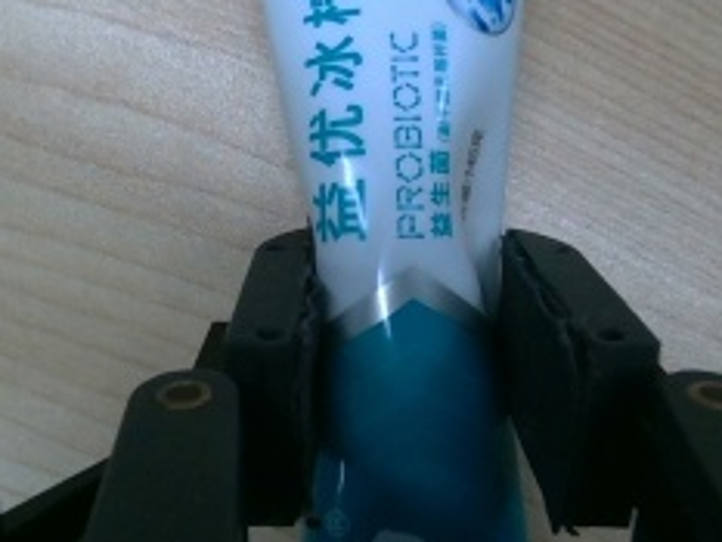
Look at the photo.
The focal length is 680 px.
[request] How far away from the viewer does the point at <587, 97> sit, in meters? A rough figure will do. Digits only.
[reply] 0.11
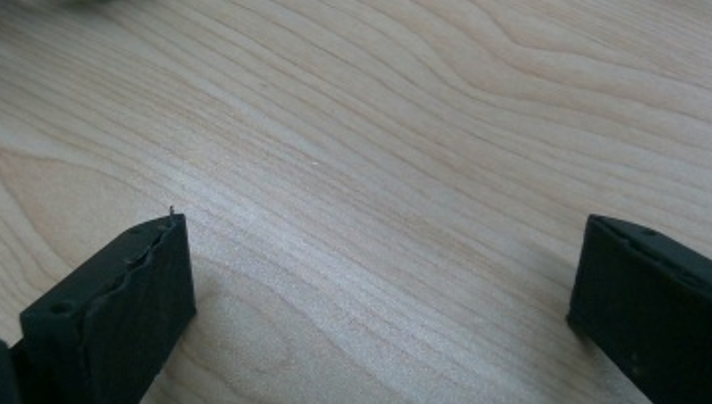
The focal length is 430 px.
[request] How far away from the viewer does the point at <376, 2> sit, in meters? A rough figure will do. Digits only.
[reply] 0.15
